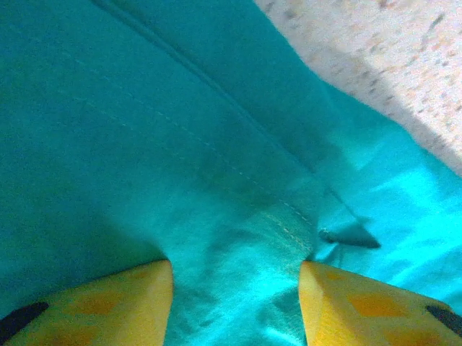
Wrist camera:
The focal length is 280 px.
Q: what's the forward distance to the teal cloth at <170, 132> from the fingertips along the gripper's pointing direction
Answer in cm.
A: ~0.6 cm.
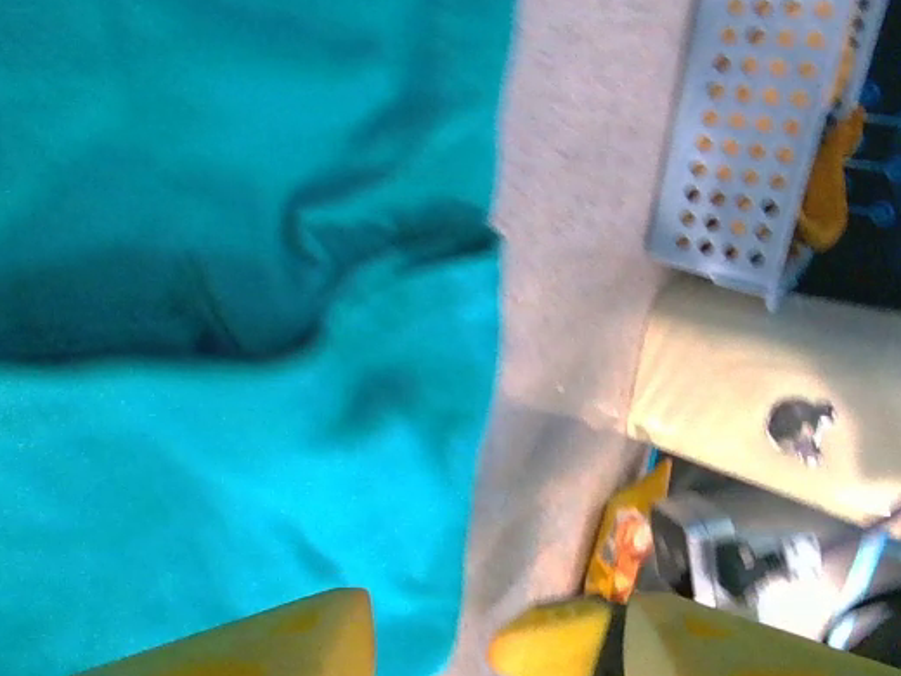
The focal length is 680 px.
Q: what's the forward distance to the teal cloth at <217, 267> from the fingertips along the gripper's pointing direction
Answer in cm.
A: ~6.8 cm.
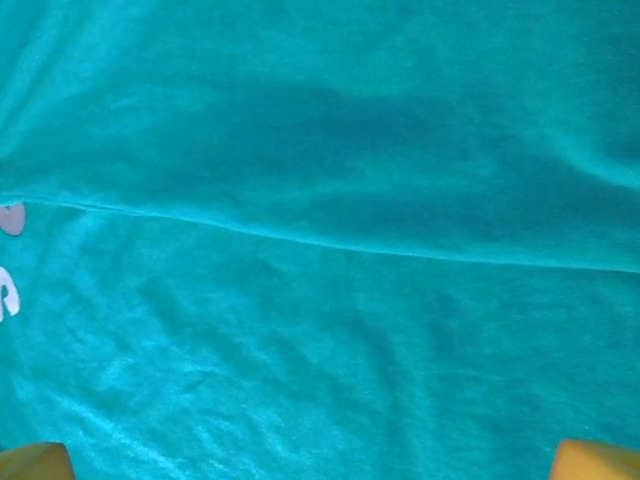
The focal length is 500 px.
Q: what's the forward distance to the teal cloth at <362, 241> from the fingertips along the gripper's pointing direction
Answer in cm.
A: ~7.8 cm.
